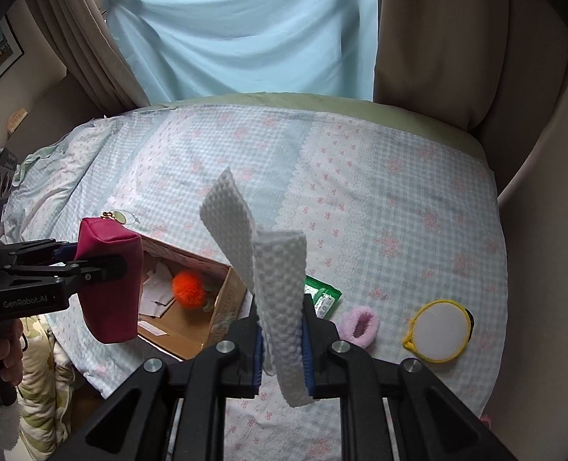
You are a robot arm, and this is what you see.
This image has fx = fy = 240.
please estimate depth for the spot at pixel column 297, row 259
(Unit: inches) 3.8
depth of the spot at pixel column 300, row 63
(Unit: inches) 31.2
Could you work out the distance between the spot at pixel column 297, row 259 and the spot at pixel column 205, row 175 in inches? 22.3
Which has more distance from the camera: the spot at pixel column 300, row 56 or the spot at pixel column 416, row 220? spot at pixel column 300, row 56
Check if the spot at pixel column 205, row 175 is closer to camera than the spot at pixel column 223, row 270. No
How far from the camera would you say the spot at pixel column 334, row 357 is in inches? 2.8
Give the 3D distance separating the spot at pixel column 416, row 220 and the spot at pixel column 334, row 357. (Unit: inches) 18.0
